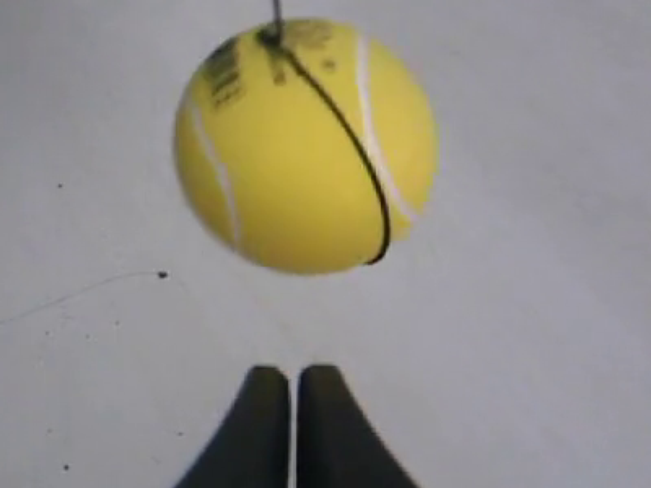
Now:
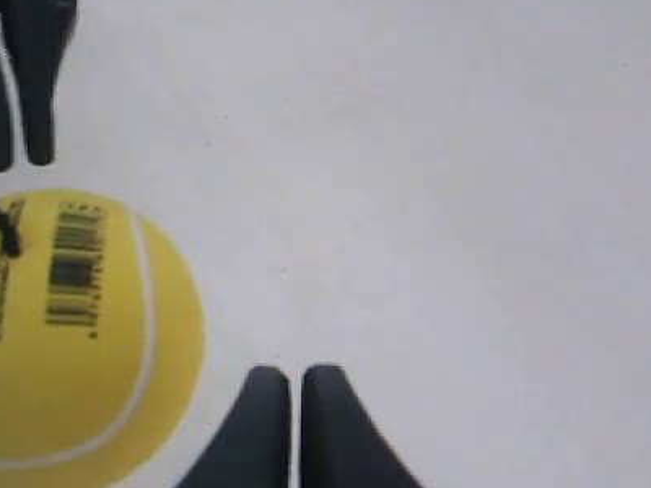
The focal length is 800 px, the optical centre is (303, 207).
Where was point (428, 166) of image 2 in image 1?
[508, 120]
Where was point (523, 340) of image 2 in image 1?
[622, 294]
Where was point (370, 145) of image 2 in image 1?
[446, 96]
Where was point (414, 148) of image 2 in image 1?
[491, 101]
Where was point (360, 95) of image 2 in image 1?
[430, 45]
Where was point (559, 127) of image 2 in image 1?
[636, 85]
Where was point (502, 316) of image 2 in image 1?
[598, 270]
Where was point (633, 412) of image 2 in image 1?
out of view
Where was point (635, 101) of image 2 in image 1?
out of view
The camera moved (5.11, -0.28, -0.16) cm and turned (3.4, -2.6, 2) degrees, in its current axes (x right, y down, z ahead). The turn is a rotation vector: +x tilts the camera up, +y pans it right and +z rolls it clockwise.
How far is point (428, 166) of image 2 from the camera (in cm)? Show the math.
Same point in image 1: (508, 120)
Lens distortion: small
With the camera's turn undone = (508, 120) rotated by (-3.4, 2.6, -2) degrees = (544, 159)
Shift in x = 544 − 428 = 116 px
Pixels from centre = 544 − 303 = 241 px
Depth = (focal length × move right − pixels from centre × move ahead) / shift = (800 × 5.11 − 241 × (-0.16)) / 116 = (4088 − (-38.56)) / 116 = 4126.56 / 116 = 35.6 cm
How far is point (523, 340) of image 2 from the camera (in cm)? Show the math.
Same point in image 1: (622, 294)
Lens distortion: small
With the camera's turn undone = (622, 294) rotated by (-3.4, 2.6, -2) degrees = (671, 332)
Shift in x = 671 − 523 = 148 px
Pixels from centre = 671 − 303 = 368 px
Depth = (focal length × move right − pixels from centre × move ahead) / shift = (800 × 5.11 − 368 × (-0.16)) / 148 = (4088 − (-58.88)) / 148 = 4146.88 / 148 = 28.0 cm
